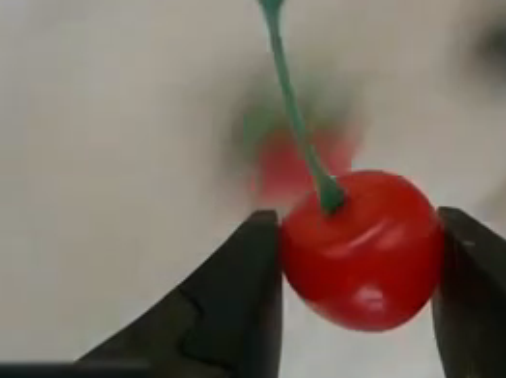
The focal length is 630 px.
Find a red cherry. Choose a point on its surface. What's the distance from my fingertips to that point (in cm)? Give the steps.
Where the fingertips would meet: at (337, 238), depth ≈ 11.0 cm
Red cherry: at (362, 249), depth ≈ 8.7 cm
Ahead = object depth − fingertip depth = 8.7 − 11.0 = -2.3 cm
Right of the fingertips ≈ 0.1 cm
Down from the fingertips ≈ -0.2 cm
Distance = √(ahead² + right² + down²) = √((-2.3)² + 0.1² + (-0.2)²) = 2.3 cm
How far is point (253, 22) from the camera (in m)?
0.187
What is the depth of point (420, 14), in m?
0.214
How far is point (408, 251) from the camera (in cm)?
8.8
